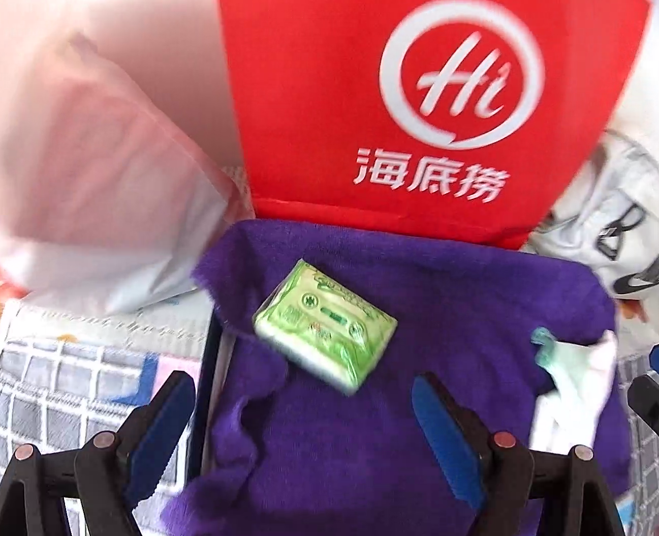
Let me know the depth of the surface at (488,319). approximately 0.222 m
whats closer to the camera the surface at (404,289) or the surface at (274,389) the surface at (274,389)
At what distance from the camera does the surface at (510,160) appear? approximately 0.158 m
the camera and the surface at (517,431) less than 0.3 m apart? yes
Let me check the distance from the surface at (404,289) to the surface at (510,160). approximately 0.119 m
At what distance from the camera does the surface at (336,422) appear? approximately 0.177 m
the depth at the surface at (128,364)? approximately 0.181 m
